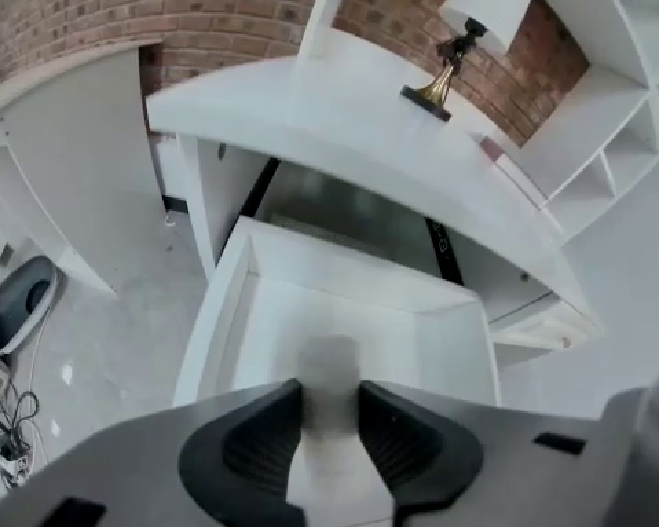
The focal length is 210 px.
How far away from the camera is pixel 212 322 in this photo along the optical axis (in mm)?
141

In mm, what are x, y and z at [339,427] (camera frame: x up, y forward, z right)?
(-89, 94, 5)

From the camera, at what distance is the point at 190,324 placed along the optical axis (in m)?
0.728

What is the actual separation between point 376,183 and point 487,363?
0.889ft

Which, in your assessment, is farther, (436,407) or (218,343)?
(218,343)

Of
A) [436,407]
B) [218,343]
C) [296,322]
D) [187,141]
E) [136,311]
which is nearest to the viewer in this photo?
[436,407]

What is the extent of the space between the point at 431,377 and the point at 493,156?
1.650ft

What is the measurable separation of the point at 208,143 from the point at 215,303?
115 mm

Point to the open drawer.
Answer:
(231, 306)

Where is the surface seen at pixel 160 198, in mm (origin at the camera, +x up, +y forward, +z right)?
(321, 822, -808)

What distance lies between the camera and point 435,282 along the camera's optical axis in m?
0.240

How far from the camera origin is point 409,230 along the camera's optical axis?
445 mm

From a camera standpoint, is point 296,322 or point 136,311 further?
point 136,311

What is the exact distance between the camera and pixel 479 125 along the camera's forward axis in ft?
1.640

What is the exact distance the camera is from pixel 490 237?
0.112 metres

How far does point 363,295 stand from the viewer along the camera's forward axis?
0.267 metres

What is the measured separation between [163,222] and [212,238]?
1066 millimetres

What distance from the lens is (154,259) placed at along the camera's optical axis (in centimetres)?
80.0
